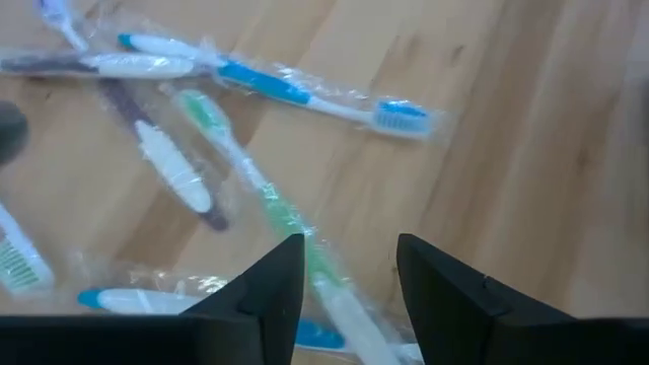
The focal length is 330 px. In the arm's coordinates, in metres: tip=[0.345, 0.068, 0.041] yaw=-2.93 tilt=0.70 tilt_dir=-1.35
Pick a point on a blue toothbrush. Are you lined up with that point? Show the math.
Blue toothbrush: pixel (295, 92)
Going straight down, the gripper lands at: (348, 261)
Offset right in the image ≈ -0.028 m
Offset up in the image ≈ 0.091 m
Image right, in the arm's axes = (cos(yaw), sin(yaw)) = (cos(-2.93), sin(-2.93)) = (-0.978, -0.210)
Image up, in the arm's axes = (-sin(yaw), cos(yaw)) = (0.210, -0.978)
Move = offset right * image right + offset up * image up = -0.028 * (-0.978, -0.210) + 0.091 * (0.210, -0.978) = (0.046, -0.083) m
Goal = tip + move = (0.345, 0.068) + (0.046, -0.083) = (0.391, -0.015) m
Length of the move = sqrt(0.046^2 + (-0.083)^2) = 0.095 m
Lined up (within 0.02 m)? 0.095 >= 0.02, so no
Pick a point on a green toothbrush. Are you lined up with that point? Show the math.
Green toothbrush: pixel (259, 188)
Going straight down, the gripper lands at: (348, 261)
Offset right in the image ≈ -0.044 m
Offset up in the image ≈ 0.036 m
Image right, in the arm's axes = (cos(yaw), sin(yaw)) = (cos(-2.93), sin(-2.93)) = (-0.978, -0.210)
Image up, in the arm's axes = (-sin(yaw), cos(yaw)) = (0.210, -0.978)
Move = offset right * image right + offset up * image up = -0.044 * (-0.978, -0.210) + 0.036 * (0.210, -0.978) = (0.051, -0.026) m
Goal = tip + move = (0.345, 0.068) + (0.051, -0.026) = (0.396, 0.042) m
Length of the move = sqrt(0.051^2 + (-0.026)^2) = 0.057 m
Lined up (within 0.02 m)? 0.057 >= 0.02, so no
